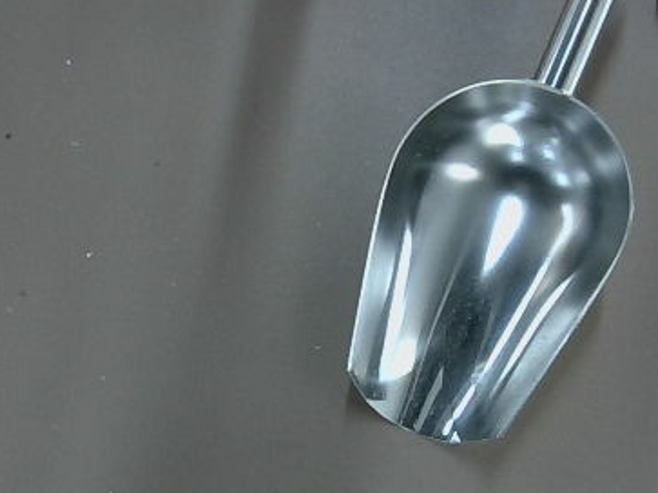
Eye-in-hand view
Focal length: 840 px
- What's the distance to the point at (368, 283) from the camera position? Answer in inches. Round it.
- About 13in
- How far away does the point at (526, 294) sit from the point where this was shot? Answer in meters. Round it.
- About 0.33m
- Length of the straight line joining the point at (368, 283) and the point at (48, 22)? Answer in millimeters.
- About 199mm
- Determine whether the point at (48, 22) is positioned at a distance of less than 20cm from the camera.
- No
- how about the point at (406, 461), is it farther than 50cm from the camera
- No
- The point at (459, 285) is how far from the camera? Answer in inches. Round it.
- About 13in
